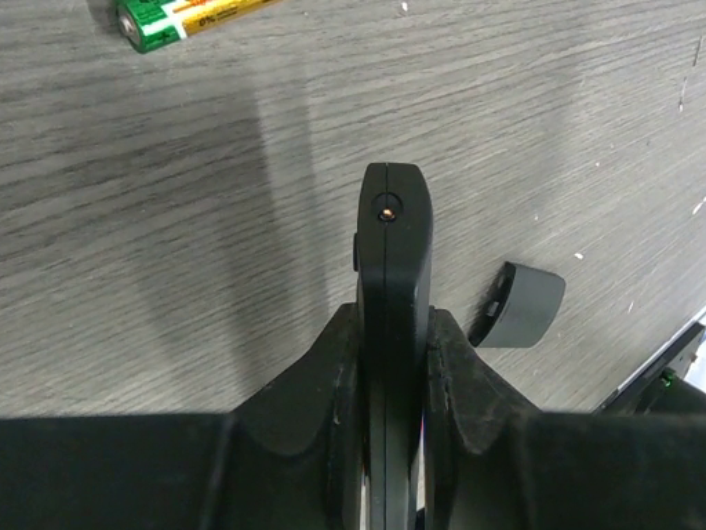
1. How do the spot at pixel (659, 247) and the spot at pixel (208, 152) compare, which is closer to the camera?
The spot at pixel (659, 247) and the spot at pixel (208, 152) differ in depth, and the closer of them is the spot at pixel (208, 152).
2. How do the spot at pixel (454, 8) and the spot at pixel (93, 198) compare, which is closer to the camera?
The spot at pixel (454, 8) and the spot at pixel (93, 198) differ in depth, and the closer of them is the spot at pixel (93, 198).
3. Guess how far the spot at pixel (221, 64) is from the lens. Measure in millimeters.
The spot at pixel (221, 64) is at a depth of 123 millimeters.
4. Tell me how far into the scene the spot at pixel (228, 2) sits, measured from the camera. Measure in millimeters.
The range from the camera to the spot at pixel (228, 2) is 107 millimeters.
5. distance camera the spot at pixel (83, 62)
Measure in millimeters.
From the lens, the spot at pixel (83, 62) is about 106 millimeters away.
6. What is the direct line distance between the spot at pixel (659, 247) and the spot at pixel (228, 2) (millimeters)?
A straight line from the spot at pixel (659, 247) to the spot at pixel (228, 2) would be 345 millimeters long.
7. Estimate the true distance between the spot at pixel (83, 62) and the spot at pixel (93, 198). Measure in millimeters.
The direct distance between the spot at pixel (83, 62) and the spot at pixel (93, 198) works out to 26 millimeters.
